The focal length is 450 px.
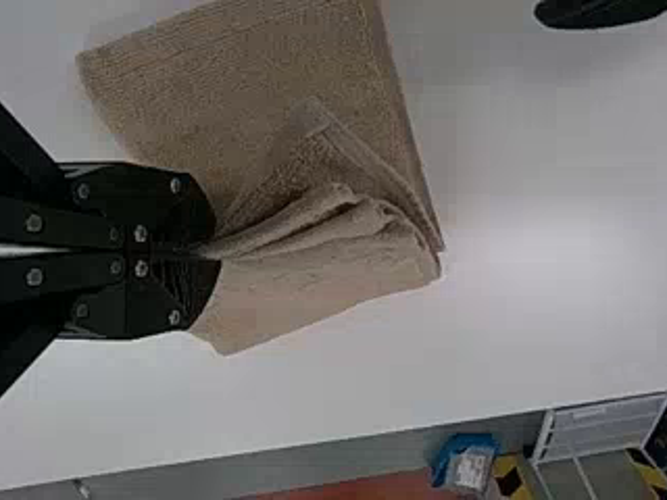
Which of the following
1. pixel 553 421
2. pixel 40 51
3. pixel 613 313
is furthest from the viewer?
pixel 553 421

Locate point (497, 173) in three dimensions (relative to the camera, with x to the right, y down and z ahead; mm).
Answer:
(122, -57, 327)

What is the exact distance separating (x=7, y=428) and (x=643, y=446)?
8.098 ft

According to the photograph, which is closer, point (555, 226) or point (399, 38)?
point (399, 38)

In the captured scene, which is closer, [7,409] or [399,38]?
[399,38]

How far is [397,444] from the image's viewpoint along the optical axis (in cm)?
195.5

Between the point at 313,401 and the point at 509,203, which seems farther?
the point at 313,401

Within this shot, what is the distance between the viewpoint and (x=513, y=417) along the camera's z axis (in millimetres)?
1925

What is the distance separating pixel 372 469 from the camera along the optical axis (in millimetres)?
2046

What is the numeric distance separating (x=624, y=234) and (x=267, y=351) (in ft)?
1.073

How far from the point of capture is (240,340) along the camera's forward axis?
0.380m

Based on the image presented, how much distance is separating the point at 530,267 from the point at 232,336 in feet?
0.847

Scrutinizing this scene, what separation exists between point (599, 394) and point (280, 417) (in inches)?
14.13

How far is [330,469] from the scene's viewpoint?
79.09 inches

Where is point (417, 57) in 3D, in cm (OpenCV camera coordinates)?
(5.3, -12.0, 27.7)

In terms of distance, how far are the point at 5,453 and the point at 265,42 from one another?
0.454 meters

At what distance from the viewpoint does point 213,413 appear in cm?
45.0

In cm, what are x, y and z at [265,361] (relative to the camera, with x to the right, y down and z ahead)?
(-6.0, 10.1, 41.6)

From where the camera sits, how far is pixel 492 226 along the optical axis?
35.3 cm

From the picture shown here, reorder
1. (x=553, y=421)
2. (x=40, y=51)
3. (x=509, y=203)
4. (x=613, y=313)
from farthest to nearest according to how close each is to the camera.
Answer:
1. (x=553, y=421)
2. (x=613, y=313)
3. (x=509, y=203)
4. (x=40, y=51)

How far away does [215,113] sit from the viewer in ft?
0.923

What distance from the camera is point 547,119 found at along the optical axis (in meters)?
0.305

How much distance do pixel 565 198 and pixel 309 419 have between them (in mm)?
325
